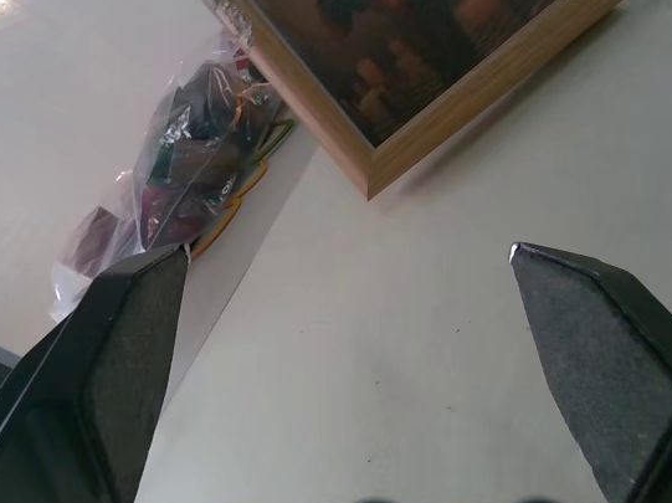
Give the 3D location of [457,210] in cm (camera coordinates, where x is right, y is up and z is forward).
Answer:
(4.6, 1.6, 18.9)

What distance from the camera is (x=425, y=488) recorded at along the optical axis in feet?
0.41

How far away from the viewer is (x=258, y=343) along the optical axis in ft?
0.78

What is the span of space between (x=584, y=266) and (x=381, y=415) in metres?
0.09

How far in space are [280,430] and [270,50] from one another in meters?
0.15

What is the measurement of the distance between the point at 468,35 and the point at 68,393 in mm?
197

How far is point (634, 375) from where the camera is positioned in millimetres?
71

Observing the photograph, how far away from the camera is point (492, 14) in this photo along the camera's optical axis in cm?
19.6

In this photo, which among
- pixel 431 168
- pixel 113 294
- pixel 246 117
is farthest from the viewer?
pixel 246 117

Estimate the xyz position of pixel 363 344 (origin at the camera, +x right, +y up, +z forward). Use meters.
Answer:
(0.010, -0.033, 0.179)

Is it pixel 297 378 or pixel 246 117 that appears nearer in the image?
pixel 297 378

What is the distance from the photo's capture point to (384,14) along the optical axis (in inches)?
7.97

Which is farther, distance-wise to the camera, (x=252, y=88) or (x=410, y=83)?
(x=252, y=88)

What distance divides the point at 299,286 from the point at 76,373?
183 millimetres

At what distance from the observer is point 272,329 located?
23.6cm

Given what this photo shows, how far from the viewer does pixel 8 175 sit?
0.68m

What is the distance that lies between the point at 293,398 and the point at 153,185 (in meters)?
0.25

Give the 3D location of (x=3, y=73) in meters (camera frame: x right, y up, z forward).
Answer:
(-0.477, 0.255, 0.665)

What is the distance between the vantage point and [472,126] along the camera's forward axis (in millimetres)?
220

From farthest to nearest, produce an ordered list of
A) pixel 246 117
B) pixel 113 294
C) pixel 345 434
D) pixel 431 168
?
pixel 246 117
pixel 431 168
pixel 345 434
pixel 113 294

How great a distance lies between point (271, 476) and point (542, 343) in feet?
0.38

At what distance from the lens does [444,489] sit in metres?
0.12

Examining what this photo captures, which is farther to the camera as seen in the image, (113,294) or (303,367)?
(303,367)
